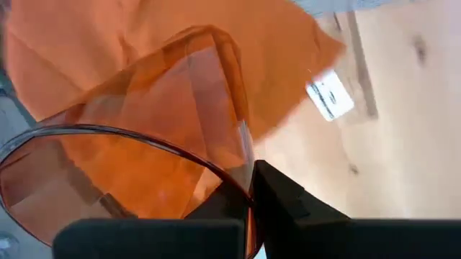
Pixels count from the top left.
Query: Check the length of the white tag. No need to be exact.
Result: 2in
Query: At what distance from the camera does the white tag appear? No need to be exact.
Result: 10in
